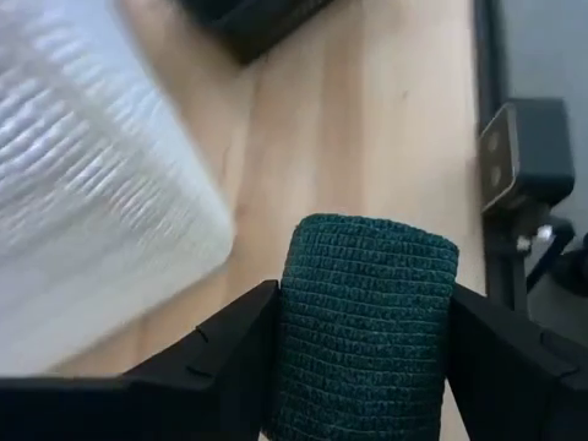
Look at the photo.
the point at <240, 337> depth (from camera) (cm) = 7.2
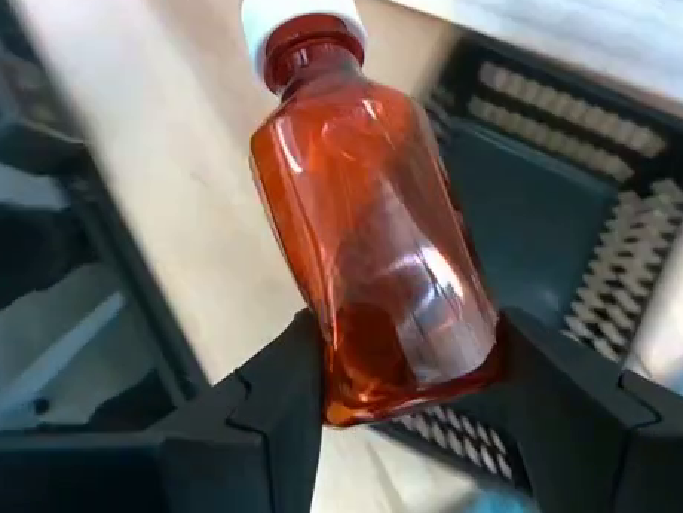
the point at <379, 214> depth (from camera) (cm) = 9.8
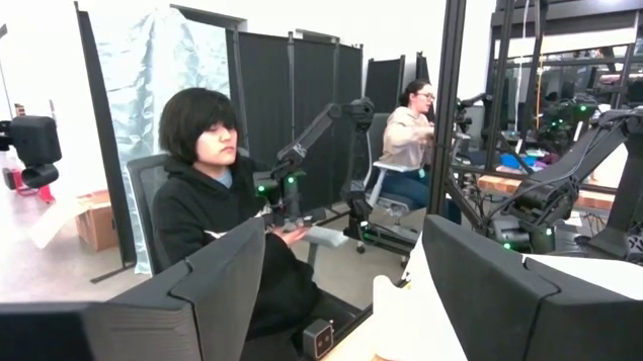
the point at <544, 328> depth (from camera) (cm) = 6.1
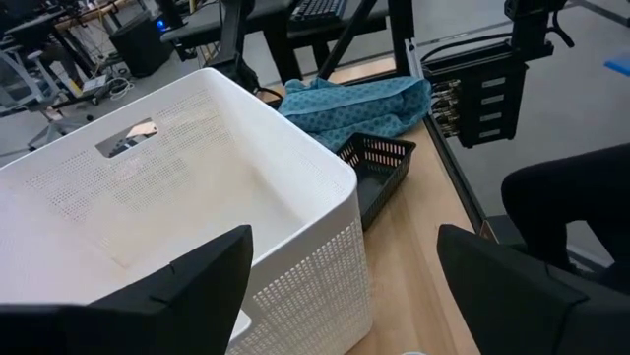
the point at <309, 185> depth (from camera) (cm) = 31.8
